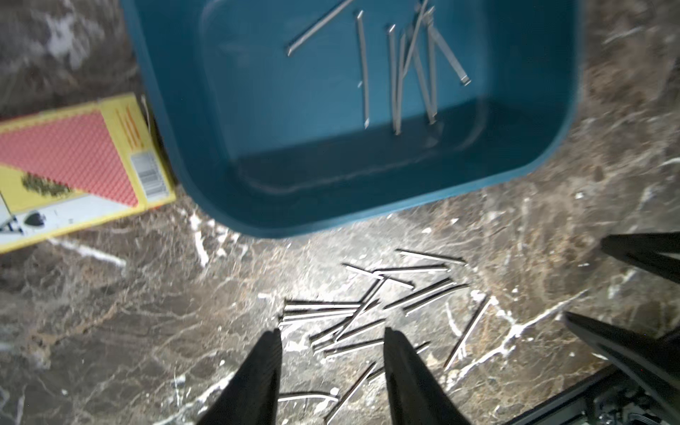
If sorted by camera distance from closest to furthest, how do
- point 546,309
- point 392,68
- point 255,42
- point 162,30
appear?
point 162,30, point 255,42, point 392,68, point 546,309

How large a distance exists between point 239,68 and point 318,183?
94mm

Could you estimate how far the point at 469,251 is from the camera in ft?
0.772

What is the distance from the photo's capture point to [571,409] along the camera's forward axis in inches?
11.93

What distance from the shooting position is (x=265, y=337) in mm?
88

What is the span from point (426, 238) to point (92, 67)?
27.6cm

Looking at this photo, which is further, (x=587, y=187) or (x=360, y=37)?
(x=587, y=187)

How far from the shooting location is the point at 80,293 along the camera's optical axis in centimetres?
17.4

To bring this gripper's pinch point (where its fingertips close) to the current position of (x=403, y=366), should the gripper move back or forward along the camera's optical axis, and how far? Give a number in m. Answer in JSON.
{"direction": "back", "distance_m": 0.024}

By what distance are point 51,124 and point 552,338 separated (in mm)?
481

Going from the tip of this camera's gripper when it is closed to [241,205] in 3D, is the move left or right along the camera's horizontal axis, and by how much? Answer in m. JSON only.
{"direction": "left", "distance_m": 0.057}

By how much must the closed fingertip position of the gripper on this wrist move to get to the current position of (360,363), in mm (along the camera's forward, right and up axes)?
(136, 25, -92)

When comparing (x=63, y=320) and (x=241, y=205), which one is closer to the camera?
(x=241, y=205)

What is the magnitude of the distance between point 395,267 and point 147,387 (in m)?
0.228

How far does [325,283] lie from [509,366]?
24.2 centimetres

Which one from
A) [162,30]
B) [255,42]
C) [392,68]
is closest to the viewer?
[162,30]

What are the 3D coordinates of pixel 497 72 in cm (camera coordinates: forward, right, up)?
(19.1, 13.1, 10.1)

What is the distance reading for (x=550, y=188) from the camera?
24.2 centimetres

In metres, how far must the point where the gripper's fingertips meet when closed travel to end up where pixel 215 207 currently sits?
0.082

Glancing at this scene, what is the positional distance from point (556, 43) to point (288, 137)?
18.3 centimetres

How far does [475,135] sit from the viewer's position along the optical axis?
20.6 centimetres

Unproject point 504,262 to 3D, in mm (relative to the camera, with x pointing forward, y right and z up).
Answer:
(246, 175, -54)

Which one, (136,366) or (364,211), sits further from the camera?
(136,366)

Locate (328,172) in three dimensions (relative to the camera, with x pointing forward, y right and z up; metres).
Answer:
(0.191, -0.005, 0.025)

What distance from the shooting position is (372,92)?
18.8cm

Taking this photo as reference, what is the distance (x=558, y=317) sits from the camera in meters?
0.274

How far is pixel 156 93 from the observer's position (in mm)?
114
